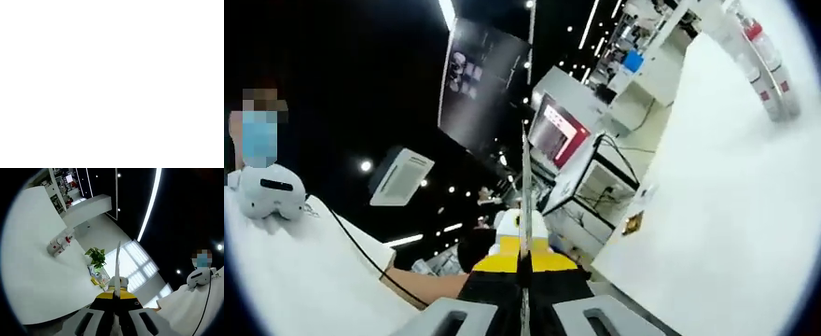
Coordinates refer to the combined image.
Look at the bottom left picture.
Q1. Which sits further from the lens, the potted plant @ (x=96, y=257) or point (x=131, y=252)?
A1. point (x=131, y=252)

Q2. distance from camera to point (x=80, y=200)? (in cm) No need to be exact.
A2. around 395 centimeters

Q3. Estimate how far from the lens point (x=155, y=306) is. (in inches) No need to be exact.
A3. around 86 inches

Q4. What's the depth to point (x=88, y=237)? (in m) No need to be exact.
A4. around 3.00 meters

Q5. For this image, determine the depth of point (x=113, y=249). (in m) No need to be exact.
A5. around 2.89 meters

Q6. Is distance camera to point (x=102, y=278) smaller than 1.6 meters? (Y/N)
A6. Y

